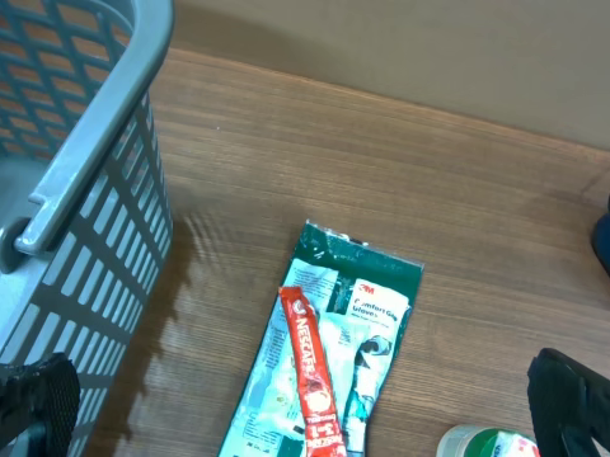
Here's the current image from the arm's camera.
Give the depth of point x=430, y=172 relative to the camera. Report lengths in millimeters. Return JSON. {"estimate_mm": 510}
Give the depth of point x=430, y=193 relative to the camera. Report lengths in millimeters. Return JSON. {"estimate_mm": 498}
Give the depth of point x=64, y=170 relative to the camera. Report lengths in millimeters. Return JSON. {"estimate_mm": 170}
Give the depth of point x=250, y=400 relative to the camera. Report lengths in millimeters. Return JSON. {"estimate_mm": 374}
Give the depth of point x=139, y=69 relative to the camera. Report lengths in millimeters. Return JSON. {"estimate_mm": 193}
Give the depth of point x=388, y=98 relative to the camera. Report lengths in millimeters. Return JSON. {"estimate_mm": 550}
